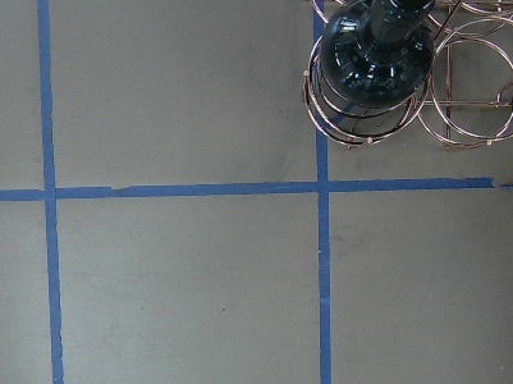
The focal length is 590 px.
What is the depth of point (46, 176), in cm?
52.7
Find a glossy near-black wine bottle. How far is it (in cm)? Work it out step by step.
Pixel: (376, 41)
Edge pixels: (325, 27), (431, 36)
Apparent span = sqrt((431 - 325)^2 + (36 - 27)^2) = 106 px
Physical span: about 6.6 cm
Distance = focal length * physical span / apparent span = 590 * 6.6 / 106 = 36.7 cm
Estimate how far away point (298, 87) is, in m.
0.527
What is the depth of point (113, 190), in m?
0.529
